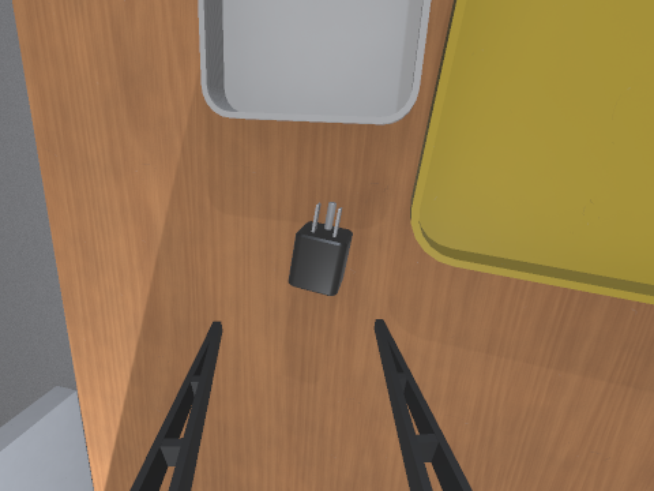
<question>what is distance between the tray @ [587, 147] and the charger @ [320, 254]</question>
<answer>Somewhere around 5.7 inches.</answer>
<question>depth from camera for the tray @ [587, 147]</question>
<answer>7.7 inches or so.</answer>
<question>Which is the far one, the point at [10, 375] or the point at [339, 145]?</question>
<answer>I'd go with the point at [10, 375].</answer>
<question>In this picture, how far from the camera is the charger @ [320, 254]?</question>
<answer>The charger @ [320, 254] sits about 8.1 inches away.</answer>
<question>Say which is more distant from the camera: the point at [372, 205] or the point at [270, 390].</question>
<answer>The point at [270, 390] is the farther one.</answer>
<question>Which is the closer of the two, the point at [529, 337] or the point at [517, 90]?</question>
<answer>I'd say the point at [517, 90].</answer>
<question>Let me know the depth of the point at [222, 343].</question>
<answer>Approximately 11.0 inches.</answer>
<question>The point at [222, 343] is how far from the point at [529, 337]?</question>
<answer>roughly 8.2 inches</answer>
